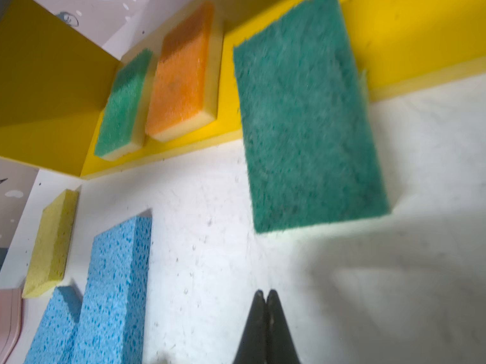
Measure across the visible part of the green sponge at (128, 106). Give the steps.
Actual span ≈ 12.8 cm
Edge pixels: (114, 160), (143, 49)
Span in the image = √((143 - 114)² + (160 - 49)²) = 115 px
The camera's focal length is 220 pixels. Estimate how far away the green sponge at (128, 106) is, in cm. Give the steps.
Distance = focal length · actual span / span in the image = 220 · 12.8 / 115 = 24.5 cm
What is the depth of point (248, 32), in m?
0.189
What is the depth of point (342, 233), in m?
0.114
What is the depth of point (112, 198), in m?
0.262
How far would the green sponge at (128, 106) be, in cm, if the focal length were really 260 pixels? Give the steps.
Distance = focal length · actual span / span in the image = 260 · 12.8 / 115 = 28.9 cm
